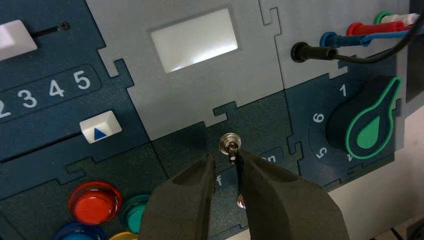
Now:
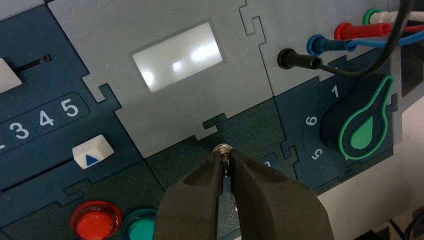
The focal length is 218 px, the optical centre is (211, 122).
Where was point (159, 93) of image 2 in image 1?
[173, 74]
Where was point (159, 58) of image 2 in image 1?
[177, 39]
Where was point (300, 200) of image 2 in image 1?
on the gripper
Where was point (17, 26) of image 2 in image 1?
out of view
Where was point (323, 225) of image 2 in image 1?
on the gripper
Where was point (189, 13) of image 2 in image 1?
out of view
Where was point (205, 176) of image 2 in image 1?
on the gripper
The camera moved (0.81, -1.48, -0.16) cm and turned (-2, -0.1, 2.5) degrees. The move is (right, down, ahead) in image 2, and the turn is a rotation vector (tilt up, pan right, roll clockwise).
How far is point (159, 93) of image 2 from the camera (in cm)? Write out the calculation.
Same point in image 1: (173, 74)
Lens distortion: small
Without the rotation = (173, 74) rotated by (2, 0.1, -2.5) degrees = (171, 68)
Shift in y = 68 − 93 = -25 px
Pixels from centre = 68 − 122 = -54 px
Depth = (focal length × move down − pixels from centre × move ahead) ÷ shift = (218 × (-1.48) − (-54) × (-0.16)) ÷ (-25) = (-322.64 − 8.64) ÷ (-25) = -331.28 ÷ (-25) = 13.3 cm
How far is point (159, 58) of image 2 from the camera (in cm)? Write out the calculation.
Same point in image 1: (177, 39)
Lens distortion: small
Without the rotation = (177, 39) rotated by (2, 0.1, -2.5) degrees = (173, 32)
Shift in y = 32 − 58 = -26 px
Pixels from centre = 32 − 122 = -90 px
Depth = (focal length × move down − pixels from centre × move ahead) ÷ shift = (218 × (-1.48) − (-90) × (-0.16)) ÷ (-26) = (-322.64 − 14.4) ÷ (-26) = -337.04 ÷ (-26) = 13.0 cm
